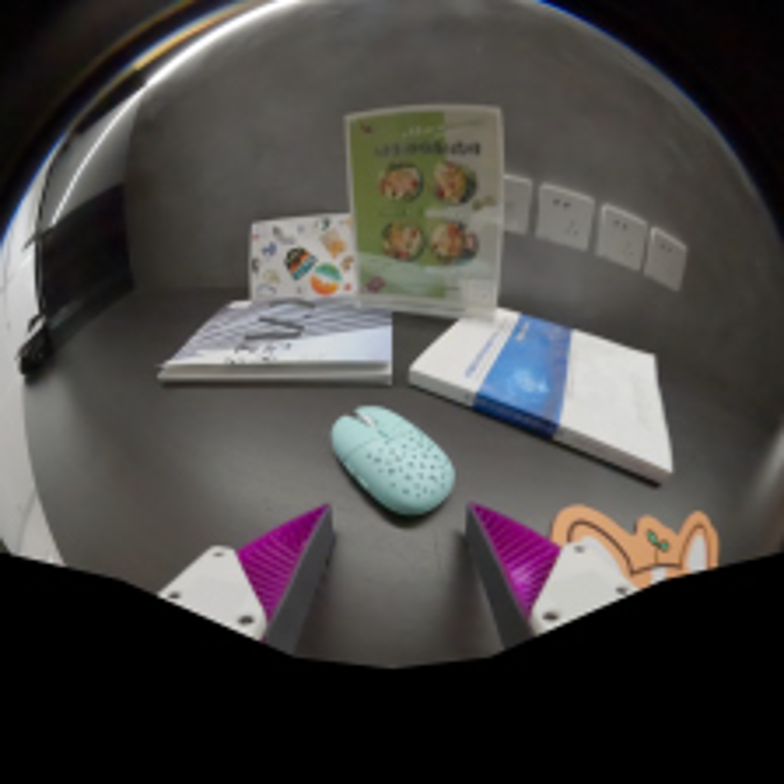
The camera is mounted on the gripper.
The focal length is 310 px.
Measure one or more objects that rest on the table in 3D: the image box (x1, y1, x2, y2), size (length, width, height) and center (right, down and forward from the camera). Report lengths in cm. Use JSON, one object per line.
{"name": "mint green computer mouse", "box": [332, 406, 455, 514], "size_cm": [9.3, 5.1, 3.8], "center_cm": [-0.2, 5.0, 21.0]}

